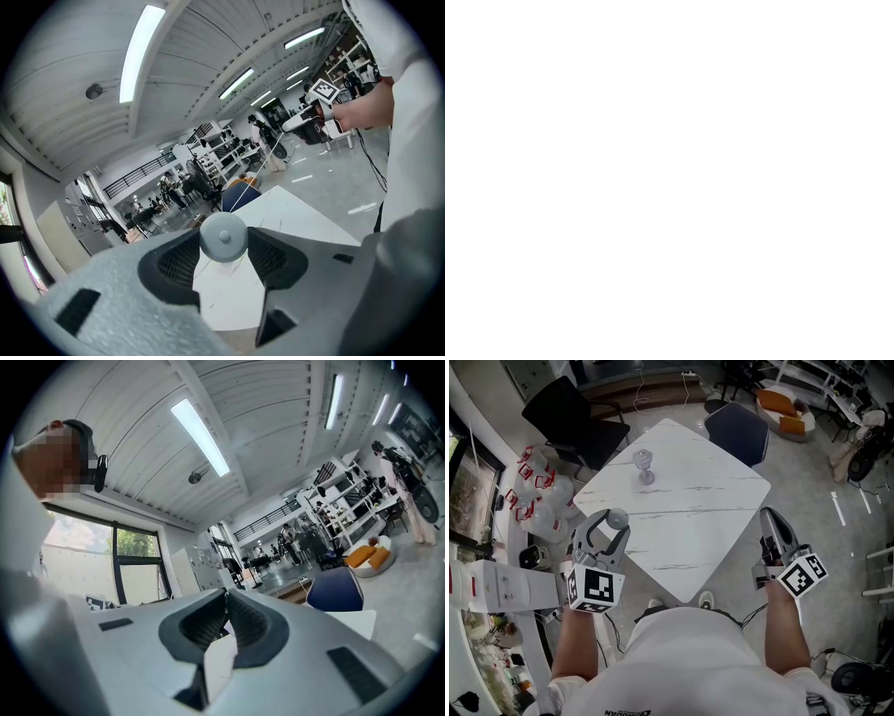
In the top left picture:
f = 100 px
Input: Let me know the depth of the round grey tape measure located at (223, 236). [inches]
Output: About 3.5 in.
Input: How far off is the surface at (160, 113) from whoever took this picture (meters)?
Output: About 2.185 m.
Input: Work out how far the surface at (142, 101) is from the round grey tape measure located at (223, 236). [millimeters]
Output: It's about 2505 mm.
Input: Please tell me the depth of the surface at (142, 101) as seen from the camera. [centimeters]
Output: Close to 143.1 cm.
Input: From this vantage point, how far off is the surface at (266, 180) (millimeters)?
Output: About 2573 mm.
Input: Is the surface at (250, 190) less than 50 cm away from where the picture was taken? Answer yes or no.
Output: No.
